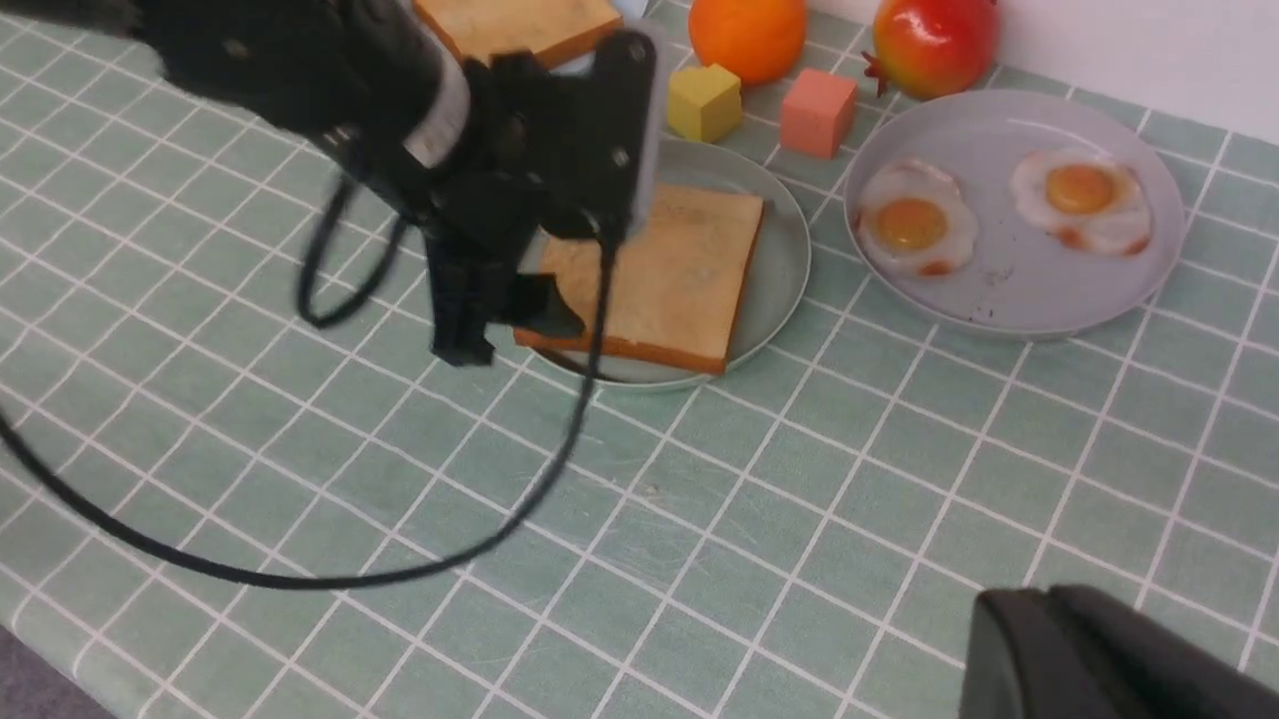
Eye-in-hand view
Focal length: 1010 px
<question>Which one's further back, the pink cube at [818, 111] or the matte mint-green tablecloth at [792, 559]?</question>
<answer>The pink cube.</answer>
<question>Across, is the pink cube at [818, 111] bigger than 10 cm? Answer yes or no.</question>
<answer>No.</answer>
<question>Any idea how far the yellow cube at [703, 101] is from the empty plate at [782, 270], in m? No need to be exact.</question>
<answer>0.12 m.</answer>
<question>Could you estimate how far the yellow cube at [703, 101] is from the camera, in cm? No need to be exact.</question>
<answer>63 cm.</answer>
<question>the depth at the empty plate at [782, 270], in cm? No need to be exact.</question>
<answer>59 cm.</answer>
